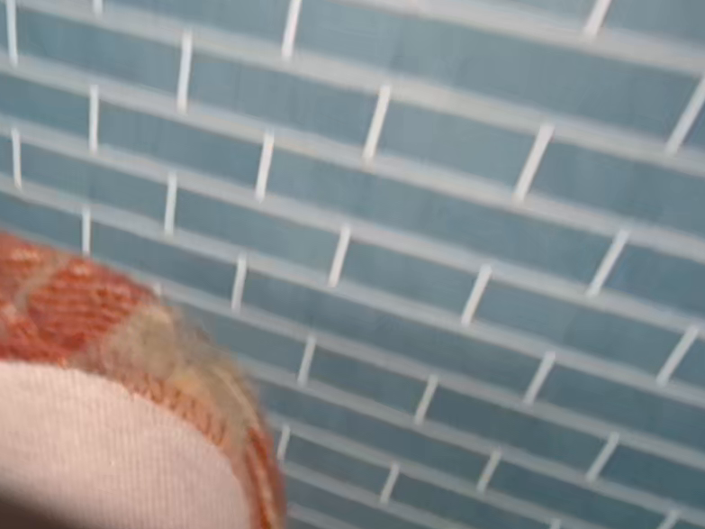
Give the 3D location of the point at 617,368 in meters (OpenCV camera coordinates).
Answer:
(0.169, 0.068, 0.446)

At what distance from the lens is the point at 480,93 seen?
40.1 centimetres

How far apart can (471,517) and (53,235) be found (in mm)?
397

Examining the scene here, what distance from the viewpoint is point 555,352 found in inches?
17.63

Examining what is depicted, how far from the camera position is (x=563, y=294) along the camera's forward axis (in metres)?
0.43

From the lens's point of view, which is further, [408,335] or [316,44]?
[408,335]

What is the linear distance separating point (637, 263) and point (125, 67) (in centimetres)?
34.4

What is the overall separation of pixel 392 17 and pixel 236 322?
215 millimetres

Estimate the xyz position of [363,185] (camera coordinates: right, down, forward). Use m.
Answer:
(0.003, -0.045, 0.425)

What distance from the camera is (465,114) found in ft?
1.33

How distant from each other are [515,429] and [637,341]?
0.309 ft

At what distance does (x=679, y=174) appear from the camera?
1.335 feet

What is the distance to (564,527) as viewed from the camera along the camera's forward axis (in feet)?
1.61

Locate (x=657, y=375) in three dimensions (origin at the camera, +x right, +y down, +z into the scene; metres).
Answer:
(0.192, 0.072, 0.446)

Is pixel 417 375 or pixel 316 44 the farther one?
pixel 417 375

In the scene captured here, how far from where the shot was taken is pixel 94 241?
0.46 m

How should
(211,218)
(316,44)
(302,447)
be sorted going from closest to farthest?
(316,44) < (211,218) < (302,447)

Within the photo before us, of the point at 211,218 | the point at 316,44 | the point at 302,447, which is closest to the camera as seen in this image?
the point at 316,44

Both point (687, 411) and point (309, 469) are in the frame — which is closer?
point (687, 411)

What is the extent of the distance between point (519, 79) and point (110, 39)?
0.25 metres

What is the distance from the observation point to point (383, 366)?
18.31 inches

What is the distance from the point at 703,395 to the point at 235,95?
352 mm

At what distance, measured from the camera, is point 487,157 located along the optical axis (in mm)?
412
